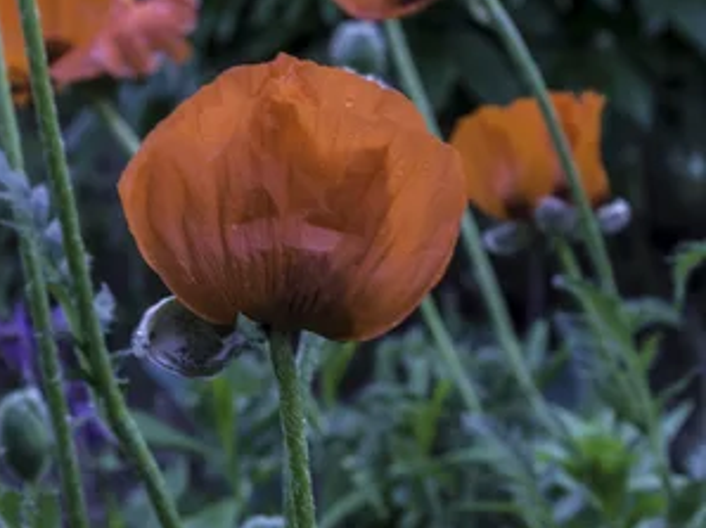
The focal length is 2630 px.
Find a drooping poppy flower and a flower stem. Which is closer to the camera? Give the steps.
Drooping poppy flower: at (297, 202), depth ≈ 67.4 cm
Flower stem: at (88, 313), depth ≈ 77.5 cm
Compare the depths: 67.4 < 77.5
Answer: drooping poppy flower
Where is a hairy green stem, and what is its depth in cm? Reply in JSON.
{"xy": [48, 346], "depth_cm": 81.8}
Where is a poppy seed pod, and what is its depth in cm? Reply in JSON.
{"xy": [22, 434], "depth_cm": 91.3}
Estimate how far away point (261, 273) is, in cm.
67.6
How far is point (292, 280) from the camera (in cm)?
67.5
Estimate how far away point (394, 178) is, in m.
0.68
